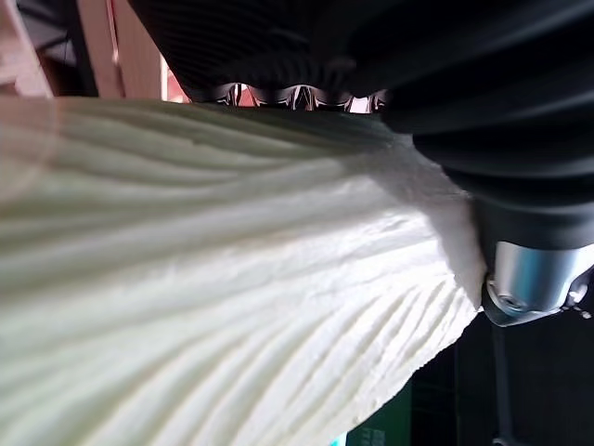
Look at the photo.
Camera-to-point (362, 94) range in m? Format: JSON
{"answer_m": 0.060}
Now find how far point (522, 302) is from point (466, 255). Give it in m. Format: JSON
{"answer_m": 0.021}
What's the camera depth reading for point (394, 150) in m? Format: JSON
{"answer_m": 0.084}
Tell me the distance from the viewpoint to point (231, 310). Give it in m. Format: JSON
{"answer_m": 0.065}
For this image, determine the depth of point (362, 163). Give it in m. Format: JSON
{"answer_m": 0.079}
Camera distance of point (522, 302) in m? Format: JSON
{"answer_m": 0.090}
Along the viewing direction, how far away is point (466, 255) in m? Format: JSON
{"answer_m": 0.095}
